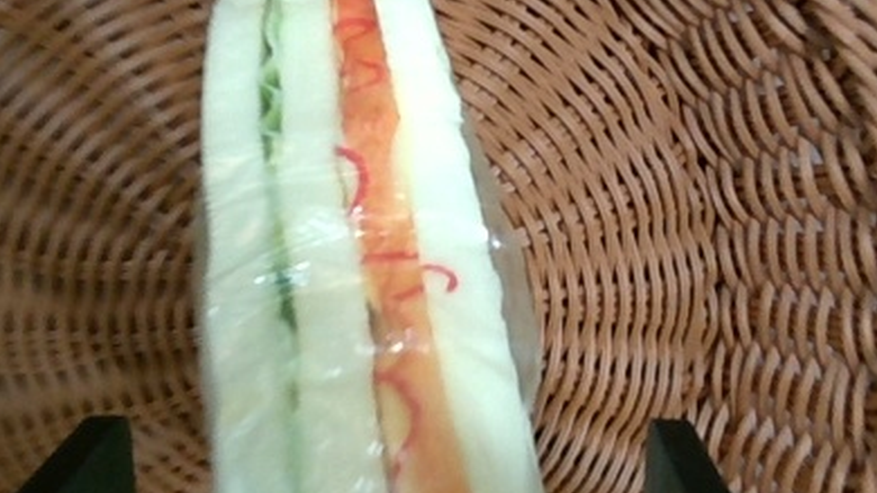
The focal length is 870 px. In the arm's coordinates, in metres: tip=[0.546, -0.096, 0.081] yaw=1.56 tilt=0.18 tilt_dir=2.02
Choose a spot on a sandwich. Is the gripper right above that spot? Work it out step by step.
Sandwich: pixel (367, 350)
Where the gripper would land: (395, 439)
Error right in the picture ≈ -0.006 m
Error up in the picture ≈ 0.024 m
Picture right, in the arm's axes = (cos(yaw), sin(yaw)) = (cos(1.56), sin(1.56)) = (0.011, 1.000)
Picture up, in the arm's axes = (-sin(yaw), cos(yaw)) = (-1.000, 0.011)
Move = error right · picture right + error up · picture up = -0.006 · (0.011, 1.000) + 0.024 · (-1.000, 0.011) = (-0.024, -0.006) m
Target = tip + move = (0.546, -0.096) + (-0.024, -0.006) = (0.522, -0.102) m
Length of the move = √((-0.024)² + (-0.006)²) = 0.025 m
Lined up (within 0.02 m)? 0.025 ≥ 0.02, so no
